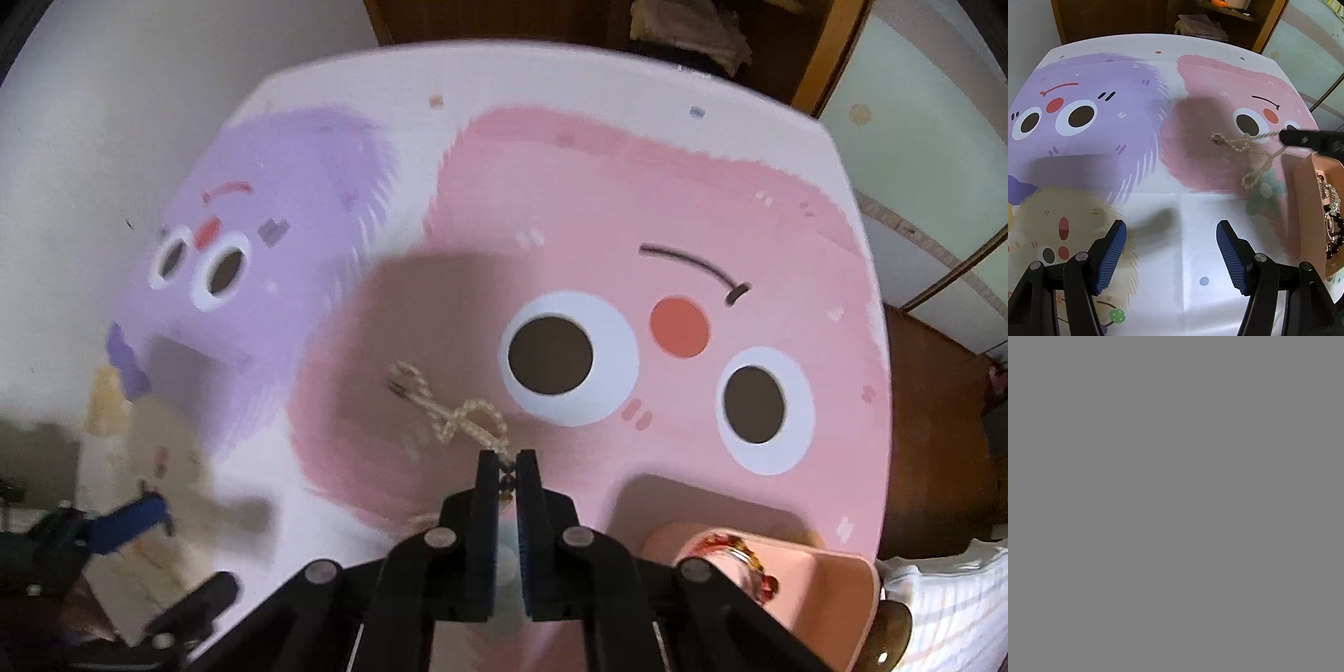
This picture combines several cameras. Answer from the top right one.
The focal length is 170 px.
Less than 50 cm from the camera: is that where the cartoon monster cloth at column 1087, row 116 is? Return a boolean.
True
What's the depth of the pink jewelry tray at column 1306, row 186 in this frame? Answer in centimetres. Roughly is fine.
19
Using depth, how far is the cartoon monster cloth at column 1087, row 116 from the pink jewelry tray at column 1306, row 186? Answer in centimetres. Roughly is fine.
32
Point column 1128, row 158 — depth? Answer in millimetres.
189
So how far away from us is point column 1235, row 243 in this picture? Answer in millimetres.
86
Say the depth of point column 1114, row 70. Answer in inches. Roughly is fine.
10
